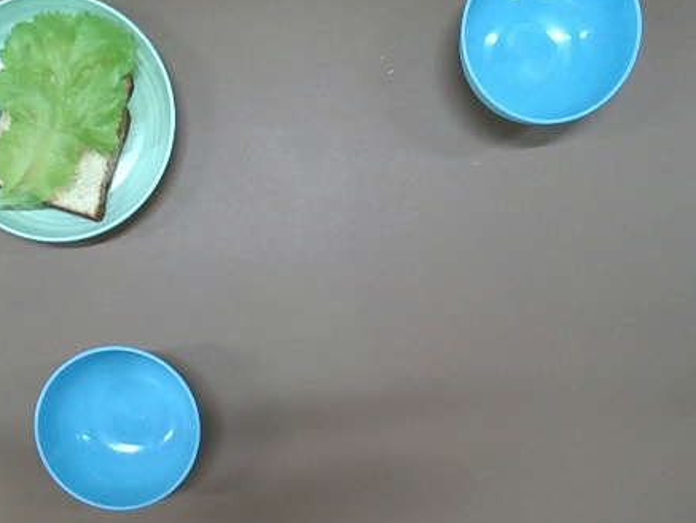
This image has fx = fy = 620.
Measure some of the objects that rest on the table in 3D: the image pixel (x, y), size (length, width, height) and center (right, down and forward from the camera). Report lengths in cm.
- blue bowl: [117, 428], [13.3, 12.7, 5.2], [-19.0, 13.6, 49.2] cm

